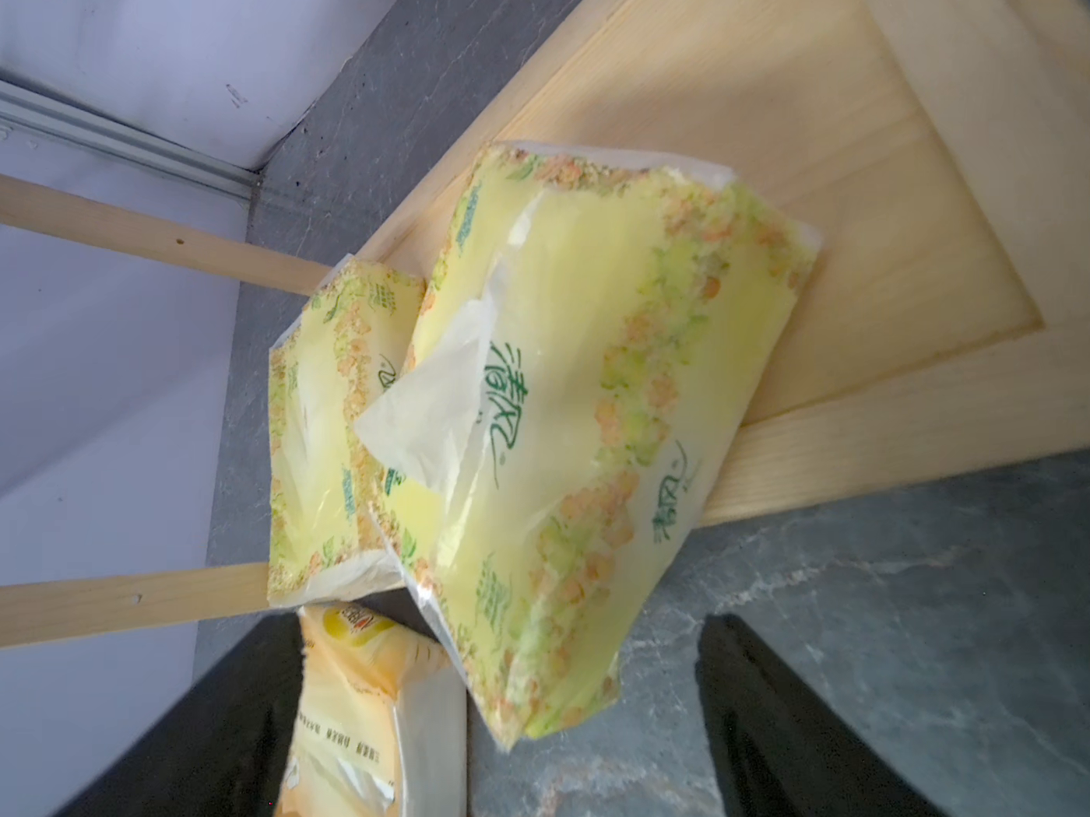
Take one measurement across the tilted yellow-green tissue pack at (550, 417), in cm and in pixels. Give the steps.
Actual size ≈ 11.3 cm
Opposite edges: (447, 645), (668, 162)
Apparent size = √((668 − 447)² + (645 − 162)²) = 531 px
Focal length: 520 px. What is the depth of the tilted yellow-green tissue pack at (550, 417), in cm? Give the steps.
Depth = focal length × actual size / apparent size = 520 × 11.3 / 531 = 11.1 cm
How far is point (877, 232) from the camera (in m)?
0.12
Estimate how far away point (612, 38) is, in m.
0.19
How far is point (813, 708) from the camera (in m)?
0.07
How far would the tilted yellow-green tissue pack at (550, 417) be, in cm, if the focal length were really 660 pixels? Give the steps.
Depth = focal length × actual size / apparent size = 660 × 11.3 / 531 = 14.0 cm
